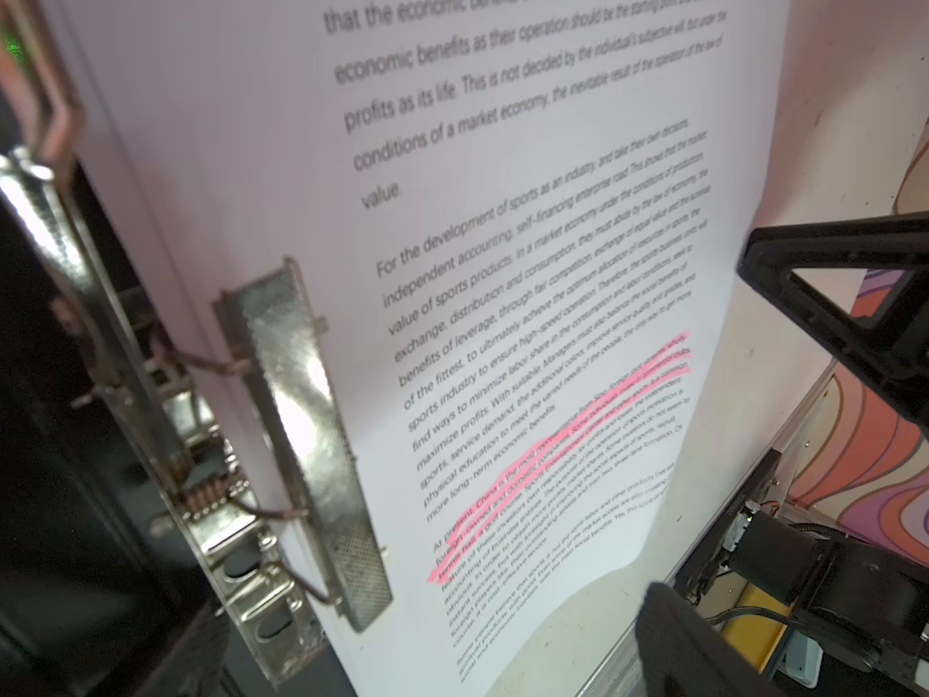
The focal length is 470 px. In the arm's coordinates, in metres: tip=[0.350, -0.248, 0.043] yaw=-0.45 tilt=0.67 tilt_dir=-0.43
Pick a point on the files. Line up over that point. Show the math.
Files: pixel (475, 268)
Going straight down, the gripper lands at: (398, 597)
Error right in the picture ≈ 0.040 m
Error up in the picture ≈ 0.055 m
Picture right, in the arm's axes = (cos(yaw), sin(yaw)) = (cos(-0.45), sin(-0.45)) = (0.900, -0.435)
Picture up, in the arm's axes = (-sin(yaw), cos(yaw)) = (0.435, 0.900)
Move = error right × picture right + error up × picture up = 0.040 × (0.900, -0.435) + 0.055 × (0.435, 0.900) = (0.060, 0.032) m
Goal = tip + move = (0.350, -0.248) + (0.060, 0.032) = (0.410, -0.216) m
Distance to move = √(0.060² + 0.032²) = 0.068 m
Lined up already (within 0.02 m)? 0.068 ≥ 0.02, so no
